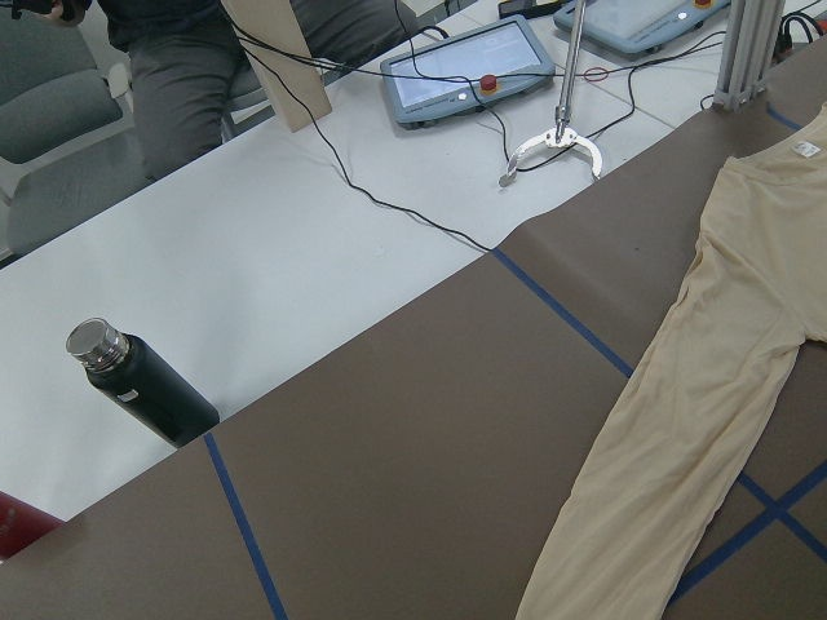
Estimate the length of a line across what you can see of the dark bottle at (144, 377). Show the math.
Actual size ≈ 6.6 cm
Edges: (119, 404), (161, 359)
Size in the image = sqrt((161 - 119)^2 + (404 - 359)^2) = 62 px
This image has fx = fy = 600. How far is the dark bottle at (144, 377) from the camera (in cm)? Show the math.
Distance = focal length * actual size / size in the image = 600 * 6.6 / 62 = 63.9 cm
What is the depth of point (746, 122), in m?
0.768
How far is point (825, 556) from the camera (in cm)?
47.2
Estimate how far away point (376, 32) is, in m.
1.376
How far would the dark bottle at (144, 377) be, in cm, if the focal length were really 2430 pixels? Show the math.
Distance = focal length * actual size / size in the image = 2430 * 6.6 / 62 = 258.7 cm
